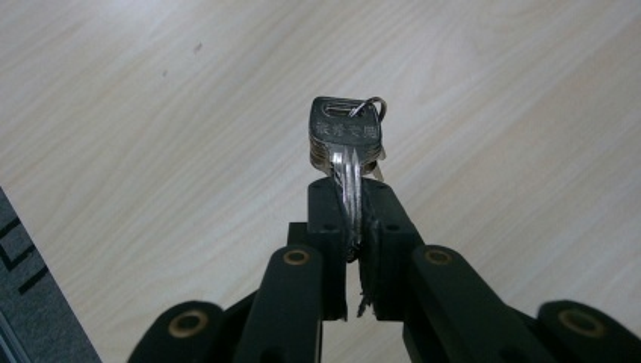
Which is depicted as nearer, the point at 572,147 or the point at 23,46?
the point at 572,147

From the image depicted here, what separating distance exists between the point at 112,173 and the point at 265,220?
127 millimetres

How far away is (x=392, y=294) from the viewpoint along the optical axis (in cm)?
8.1

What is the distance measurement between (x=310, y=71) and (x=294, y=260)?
20.3cm

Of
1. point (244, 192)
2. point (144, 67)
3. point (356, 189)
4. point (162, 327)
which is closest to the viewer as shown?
point (162, 327)

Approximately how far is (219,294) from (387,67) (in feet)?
0.667

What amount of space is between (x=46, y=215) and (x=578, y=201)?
1.259 ft

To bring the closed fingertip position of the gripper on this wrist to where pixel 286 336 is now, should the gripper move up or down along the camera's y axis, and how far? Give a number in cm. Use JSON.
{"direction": "down", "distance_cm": 1.7}

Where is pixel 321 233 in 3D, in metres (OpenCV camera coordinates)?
(0.000, 0.013, 0.080)

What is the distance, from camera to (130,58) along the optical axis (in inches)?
10.60

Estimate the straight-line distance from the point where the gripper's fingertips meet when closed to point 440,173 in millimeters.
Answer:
135

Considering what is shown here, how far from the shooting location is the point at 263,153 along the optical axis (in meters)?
0.242

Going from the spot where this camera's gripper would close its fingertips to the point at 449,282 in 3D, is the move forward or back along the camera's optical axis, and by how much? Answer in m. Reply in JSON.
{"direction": "back", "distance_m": 0.050}

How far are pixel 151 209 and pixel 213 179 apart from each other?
0.170ft

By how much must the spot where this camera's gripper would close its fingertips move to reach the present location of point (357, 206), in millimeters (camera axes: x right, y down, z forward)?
(2, 0, -12)

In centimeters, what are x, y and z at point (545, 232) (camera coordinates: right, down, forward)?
(14.7, 3.3, 21.3)

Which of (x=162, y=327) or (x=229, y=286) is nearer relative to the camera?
(x=162, y=327)

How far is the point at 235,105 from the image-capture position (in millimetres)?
251

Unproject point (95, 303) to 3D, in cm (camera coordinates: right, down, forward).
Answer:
(-16.2, 8.8, 23.5)

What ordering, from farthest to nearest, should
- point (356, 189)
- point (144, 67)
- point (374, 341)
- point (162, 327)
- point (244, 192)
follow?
point (144, 67), point (244, 192), point (374, 341), point (356, 189), point (162, 327)

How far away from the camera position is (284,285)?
0.064m

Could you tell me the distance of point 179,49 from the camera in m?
0.266

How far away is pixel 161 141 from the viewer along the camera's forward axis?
25.2 cm

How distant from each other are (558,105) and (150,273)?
31.2cm

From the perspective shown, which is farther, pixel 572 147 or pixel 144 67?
pixel 144 67

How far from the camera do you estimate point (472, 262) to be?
8.43 inches

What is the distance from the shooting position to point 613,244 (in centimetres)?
20.8
